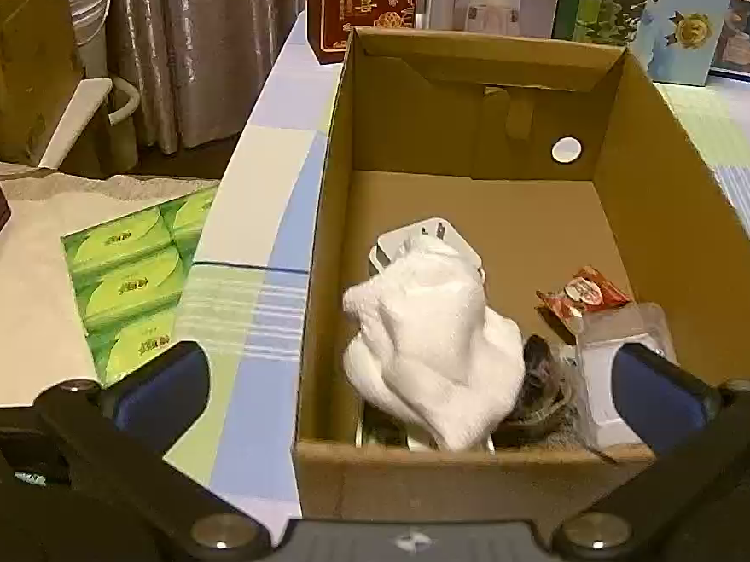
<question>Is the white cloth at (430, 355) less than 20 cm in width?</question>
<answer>Yes</answer>
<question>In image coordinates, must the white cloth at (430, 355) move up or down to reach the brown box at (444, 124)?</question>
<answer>Up</answer>
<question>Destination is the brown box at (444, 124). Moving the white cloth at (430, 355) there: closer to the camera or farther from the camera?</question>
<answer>Farther</answer>
